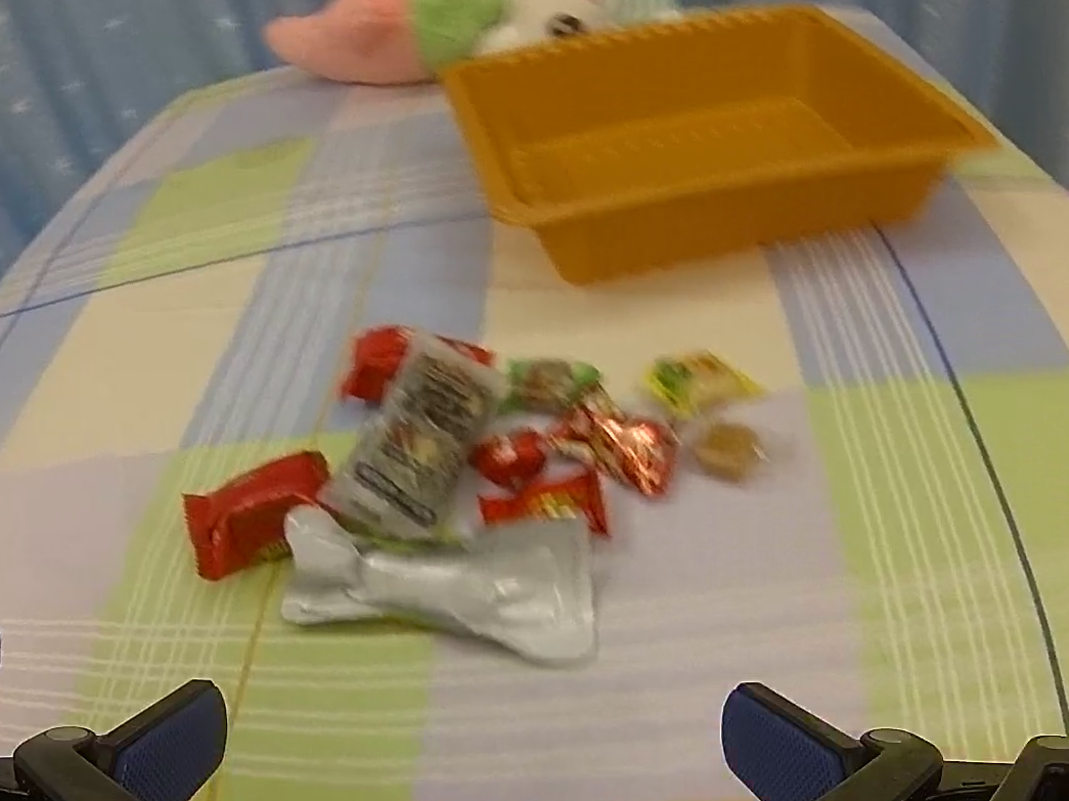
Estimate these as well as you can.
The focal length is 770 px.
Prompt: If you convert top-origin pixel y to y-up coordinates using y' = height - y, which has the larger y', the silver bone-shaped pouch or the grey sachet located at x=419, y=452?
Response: The grey sachet.

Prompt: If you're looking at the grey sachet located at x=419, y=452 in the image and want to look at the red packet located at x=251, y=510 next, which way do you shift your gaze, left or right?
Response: Left.

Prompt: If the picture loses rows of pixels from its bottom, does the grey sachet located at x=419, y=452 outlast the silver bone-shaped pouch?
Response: Yes.

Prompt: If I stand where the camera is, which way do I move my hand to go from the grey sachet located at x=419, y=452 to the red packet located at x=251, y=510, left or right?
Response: Left.

